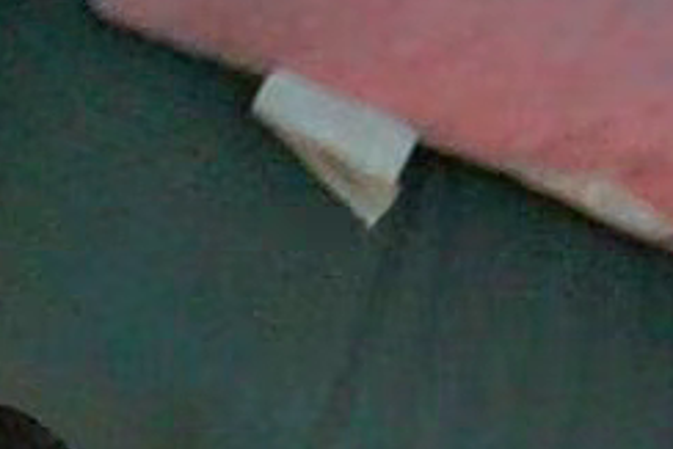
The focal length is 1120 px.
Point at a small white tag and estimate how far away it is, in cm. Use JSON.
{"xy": [354, 147], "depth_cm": 32.3}
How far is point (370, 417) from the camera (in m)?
0.328
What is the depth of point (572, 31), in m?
0.304
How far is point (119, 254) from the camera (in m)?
0.314
